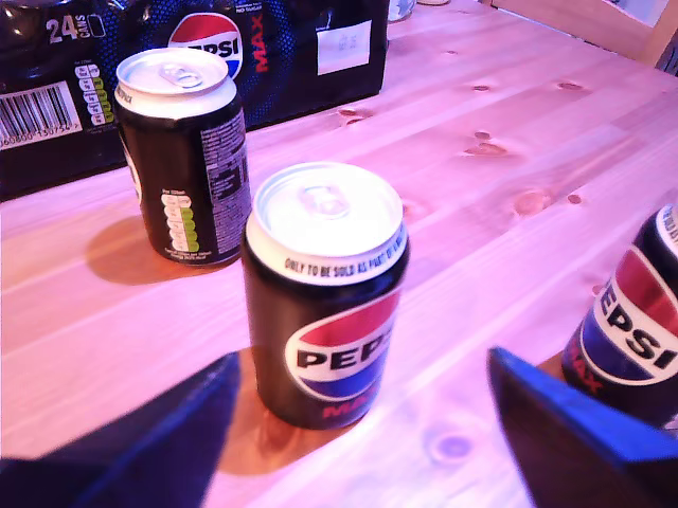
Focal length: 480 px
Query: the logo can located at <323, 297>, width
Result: 0.058 meters
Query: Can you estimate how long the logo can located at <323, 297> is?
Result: 0.120 meters
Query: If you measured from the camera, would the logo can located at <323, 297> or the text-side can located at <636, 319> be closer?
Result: The logo can
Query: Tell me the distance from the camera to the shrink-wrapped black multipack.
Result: 0.320 meters
